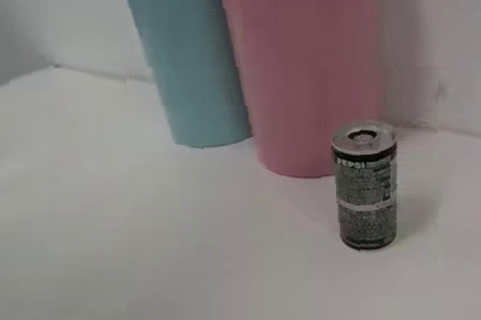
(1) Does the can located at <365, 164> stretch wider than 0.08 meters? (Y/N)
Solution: N
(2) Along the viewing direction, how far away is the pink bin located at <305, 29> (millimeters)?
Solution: Roughly 440 millimeters
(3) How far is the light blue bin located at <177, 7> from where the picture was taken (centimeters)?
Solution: Roughly 52.3 centimeters
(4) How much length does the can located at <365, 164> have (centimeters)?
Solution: Roughly 11.0 centimeters
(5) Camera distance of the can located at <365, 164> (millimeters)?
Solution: Roughly 375 millimeters
